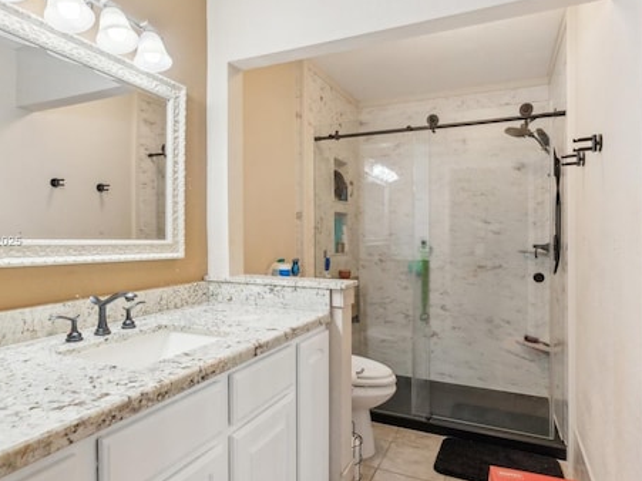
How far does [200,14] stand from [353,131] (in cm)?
202

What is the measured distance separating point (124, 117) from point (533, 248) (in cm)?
286

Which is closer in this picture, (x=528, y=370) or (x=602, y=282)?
(x=602, y=282)

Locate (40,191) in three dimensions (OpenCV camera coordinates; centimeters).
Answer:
(-91, -16, 126)

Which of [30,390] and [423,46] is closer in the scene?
[30,390]

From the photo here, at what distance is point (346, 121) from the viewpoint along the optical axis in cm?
363

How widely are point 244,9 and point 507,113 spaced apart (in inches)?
93.0

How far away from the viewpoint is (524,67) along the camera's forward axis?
10.2ft

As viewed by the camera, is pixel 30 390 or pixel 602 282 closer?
pixel 30 390

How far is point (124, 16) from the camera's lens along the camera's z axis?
1478 millimetres

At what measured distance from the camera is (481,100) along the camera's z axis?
11.4 feet

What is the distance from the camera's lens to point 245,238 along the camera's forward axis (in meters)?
2.28

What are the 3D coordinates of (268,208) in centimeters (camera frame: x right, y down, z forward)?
(-33, -20, 251)

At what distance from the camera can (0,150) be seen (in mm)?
1148

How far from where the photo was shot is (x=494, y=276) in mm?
3306

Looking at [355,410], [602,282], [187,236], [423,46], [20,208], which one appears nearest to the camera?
[20,208]

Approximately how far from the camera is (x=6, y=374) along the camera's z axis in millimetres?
881

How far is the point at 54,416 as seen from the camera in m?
0.68

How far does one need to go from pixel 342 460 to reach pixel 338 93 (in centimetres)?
277

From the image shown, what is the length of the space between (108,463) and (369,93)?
3.41m

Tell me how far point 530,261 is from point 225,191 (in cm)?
237

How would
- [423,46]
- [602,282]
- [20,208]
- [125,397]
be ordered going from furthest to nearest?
[423,46], [602,282], [20,208], [125,397]

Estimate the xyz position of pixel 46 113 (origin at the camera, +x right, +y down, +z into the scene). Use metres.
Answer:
(-0.91, -0.42, 1.28)
